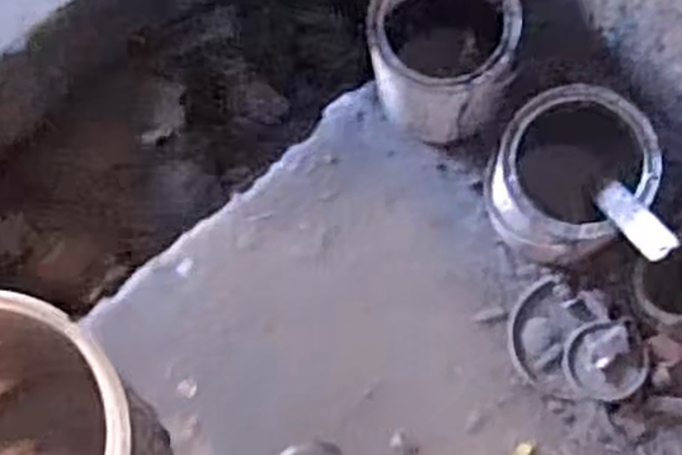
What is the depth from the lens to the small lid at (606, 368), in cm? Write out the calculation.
Edge pixels: (609, 319), (609, 408)
Actual size parallel to the image plane ~ 10.7 cm
Size in pixels = 408 - 319 = 89 px
Focal length ~ 970 px
Distance from the camera = focal length * actual size / size in pixels = 970 * 10.7 / 89 = 116.6 cm
